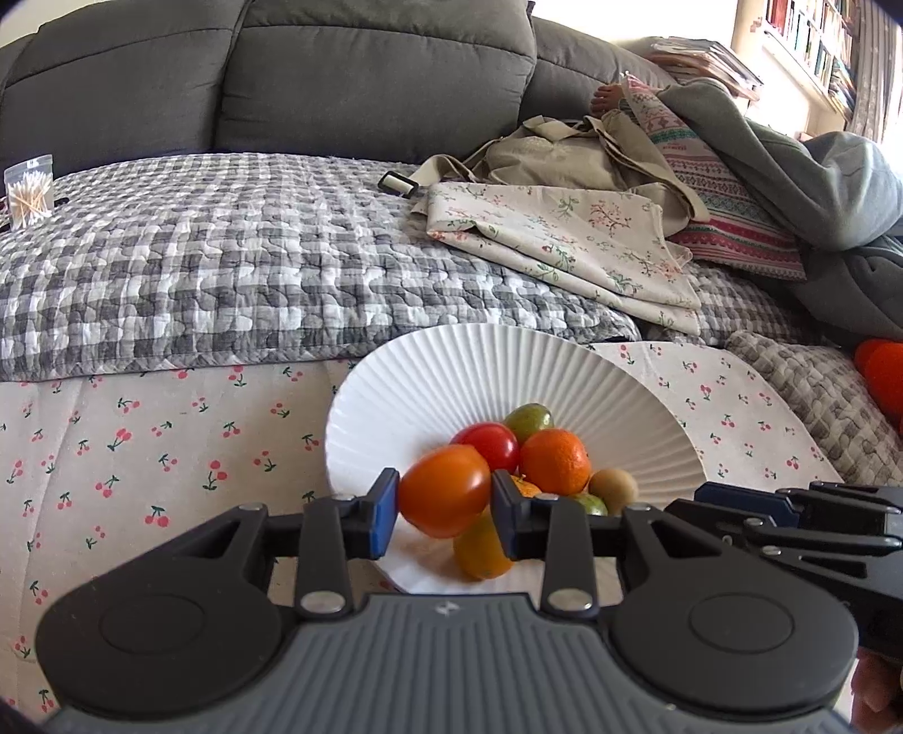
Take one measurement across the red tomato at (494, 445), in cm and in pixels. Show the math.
True span ~ 3.2 cm
Edge pixels: (468, 427), (519, 462)
Apparent span = sqrt((519 - 468)**2 + (462 - 427)**2) = 62 px
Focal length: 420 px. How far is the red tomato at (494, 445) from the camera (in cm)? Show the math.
Distance from the camera = focal length * true span / apparent span = 420 * 3.2 / 62 = 21.7 cm
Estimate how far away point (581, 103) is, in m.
0.725
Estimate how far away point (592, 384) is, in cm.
27.8
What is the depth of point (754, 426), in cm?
30.6
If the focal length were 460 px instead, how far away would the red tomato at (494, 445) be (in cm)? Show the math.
Distance from the camera = focal length * true span / apparent span = 460 * 3.2 / 62 = 23.7 cm
